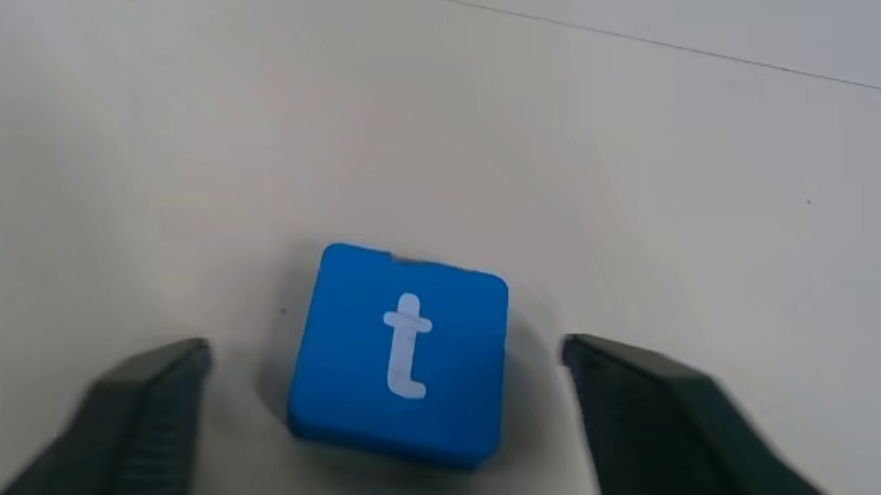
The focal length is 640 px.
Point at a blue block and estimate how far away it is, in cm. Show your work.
Location: (399, 352)
Endpoints: (304, 337), (502, 376)
Span in the image = sqrt((502 - 304)**2 + (376 - 337)**2) = 202 px
True span ~ 3.0 cm
Depth = focal length * true span / span in the image = 640 * 3.0 / 202 = 9.5 cm
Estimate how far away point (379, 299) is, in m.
0.099
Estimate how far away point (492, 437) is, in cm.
9.0
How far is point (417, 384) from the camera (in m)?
0.093
